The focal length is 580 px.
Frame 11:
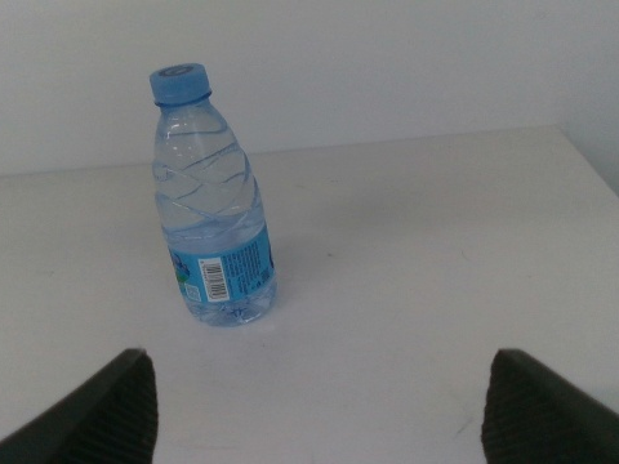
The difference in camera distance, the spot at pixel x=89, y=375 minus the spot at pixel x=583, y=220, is -97 mm.
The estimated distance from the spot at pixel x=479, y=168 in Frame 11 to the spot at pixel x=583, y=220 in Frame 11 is 125 mm.
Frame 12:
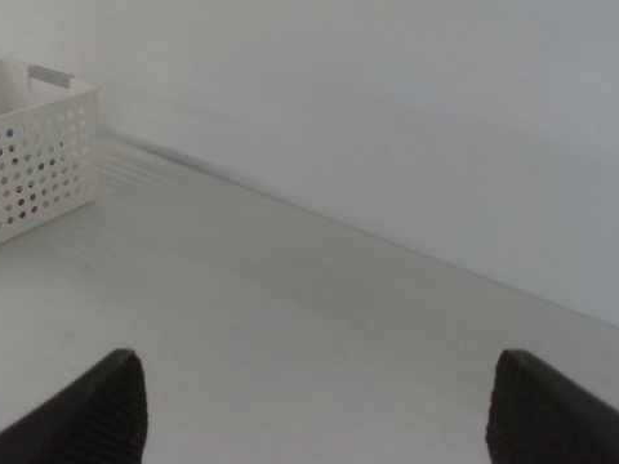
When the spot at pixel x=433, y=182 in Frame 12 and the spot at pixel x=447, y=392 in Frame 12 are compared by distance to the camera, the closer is the spot at pixel x=447, y=392 in Frame 12.
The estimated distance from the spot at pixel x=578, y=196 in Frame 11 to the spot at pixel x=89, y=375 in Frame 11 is 403 mm.
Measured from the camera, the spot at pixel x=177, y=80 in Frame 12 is 783 mm away.
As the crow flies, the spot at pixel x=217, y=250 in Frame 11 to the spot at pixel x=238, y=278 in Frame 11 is 26 mm.
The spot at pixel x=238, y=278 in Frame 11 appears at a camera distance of 367 mm.
